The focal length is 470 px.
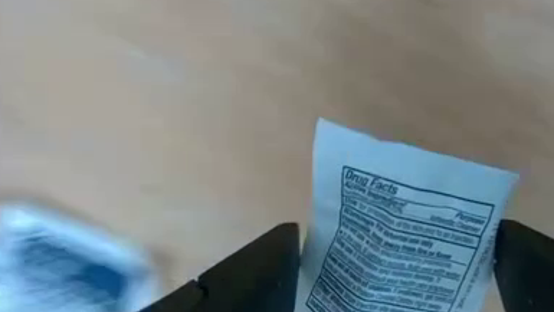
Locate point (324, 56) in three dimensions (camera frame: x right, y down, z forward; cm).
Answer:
(1.2, -2.4, 11.4)

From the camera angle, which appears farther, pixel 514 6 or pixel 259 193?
pixel 259 193

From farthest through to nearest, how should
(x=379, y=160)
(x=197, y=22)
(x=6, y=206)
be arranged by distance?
(x=6, y=206), (x=197, y=22), (x=379, y=160)

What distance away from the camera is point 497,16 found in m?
0.10

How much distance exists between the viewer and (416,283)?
103 millimetres

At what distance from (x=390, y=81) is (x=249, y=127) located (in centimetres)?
3.8

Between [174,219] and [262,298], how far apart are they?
66 mm

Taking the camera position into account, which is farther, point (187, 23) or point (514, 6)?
point (187, 23)

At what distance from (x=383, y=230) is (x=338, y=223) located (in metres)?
0.01

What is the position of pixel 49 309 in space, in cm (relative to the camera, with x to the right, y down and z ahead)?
(-6.9, 4.7, 15.5)

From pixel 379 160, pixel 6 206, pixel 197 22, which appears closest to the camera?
pixel 379 160

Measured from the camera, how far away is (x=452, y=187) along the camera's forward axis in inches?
3.64

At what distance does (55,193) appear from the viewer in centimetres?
14.5

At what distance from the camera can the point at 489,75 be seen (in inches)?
4.16

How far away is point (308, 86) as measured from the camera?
11.7 centimetres

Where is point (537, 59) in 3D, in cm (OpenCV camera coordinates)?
(6.1, -2.3, 10.2)

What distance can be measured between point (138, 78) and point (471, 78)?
0.08 metres

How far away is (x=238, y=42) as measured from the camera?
119 mm

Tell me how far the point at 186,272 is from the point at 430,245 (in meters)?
0.08

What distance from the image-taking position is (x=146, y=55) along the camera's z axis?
12.5cm

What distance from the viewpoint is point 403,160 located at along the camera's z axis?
93mm

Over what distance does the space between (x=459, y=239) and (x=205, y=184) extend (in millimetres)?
70

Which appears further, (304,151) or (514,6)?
(304,151)
